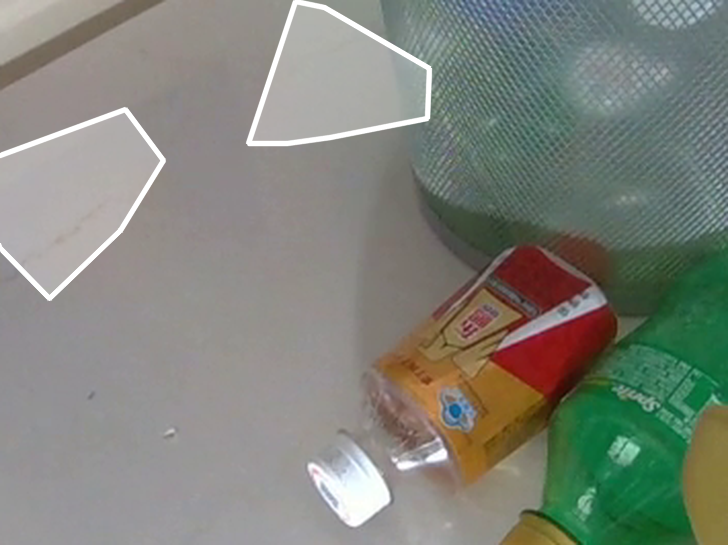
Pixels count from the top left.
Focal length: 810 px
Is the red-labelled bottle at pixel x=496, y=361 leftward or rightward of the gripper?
The answer is right.

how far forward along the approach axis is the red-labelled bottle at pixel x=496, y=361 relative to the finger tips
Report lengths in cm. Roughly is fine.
Approximately 17 cm.

